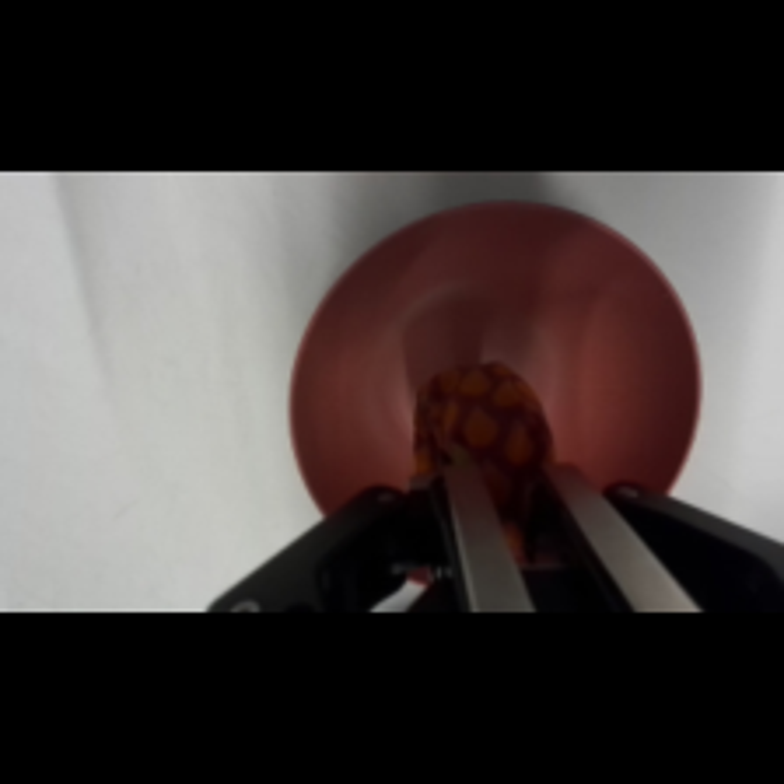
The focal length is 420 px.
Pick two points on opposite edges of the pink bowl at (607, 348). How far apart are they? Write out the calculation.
Actual size ≈ 16.1 cm
Edges: (298, 365), (693, 340)
Size in the image = √((693 − 298)² + (365 − 340)²) = 396 px
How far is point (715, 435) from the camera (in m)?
0.240
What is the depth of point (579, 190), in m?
0.209
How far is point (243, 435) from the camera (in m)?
0.246
